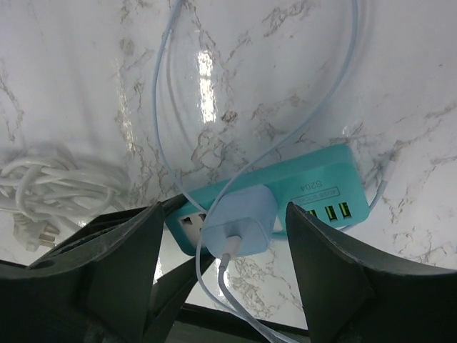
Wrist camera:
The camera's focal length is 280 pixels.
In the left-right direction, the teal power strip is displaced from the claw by 7 centimeters right.
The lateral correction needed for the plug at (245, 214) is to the right.
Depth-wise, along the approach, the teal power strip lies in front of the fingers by 4 centimeters.
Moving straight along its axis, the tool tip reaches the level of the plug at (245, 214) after 1 centimeter.
